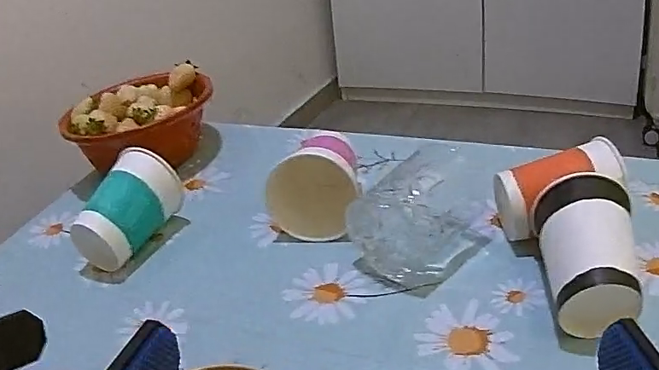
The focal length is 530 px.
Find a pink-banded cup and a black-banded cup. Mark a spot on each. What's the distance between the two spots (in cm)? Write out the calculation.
Pink-banded cup: pixel (315, 184), depth ≈ 40.1 cm
Black-banded cup: pixel (588, 261), depth ≈ 29.1 cm
Difference in the image plane ≈ 17.9 cm
Depth difference = 40.1 - 29.1 = 11.0 cm
Straight-line distance = sqrt(difference in the image plane^2 + depth difference^2) = sqrt(17.9^2 + 11.0^2) = 21.0 cm
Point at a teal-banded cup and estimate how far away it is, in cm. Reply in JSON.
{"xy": [127, 210], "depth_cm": 38.9}
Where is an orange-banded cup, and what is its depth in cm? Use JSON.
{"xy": [554, 176], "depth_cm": 37.0}
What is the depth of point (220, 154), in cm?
57.3
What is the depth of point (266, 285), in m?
0.376
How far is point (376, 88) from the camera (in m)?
1.805
